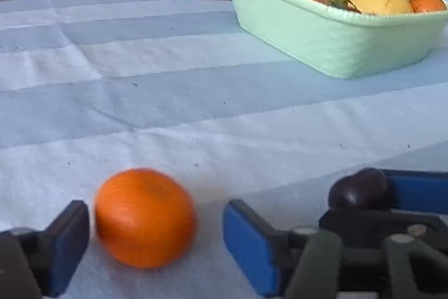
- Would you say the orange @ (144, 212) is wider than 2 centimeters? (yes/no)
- yes
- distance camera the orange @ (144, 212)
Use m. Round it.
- 0.14 meters
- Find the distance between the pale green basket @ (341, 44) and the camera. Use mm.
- 279 millimeters
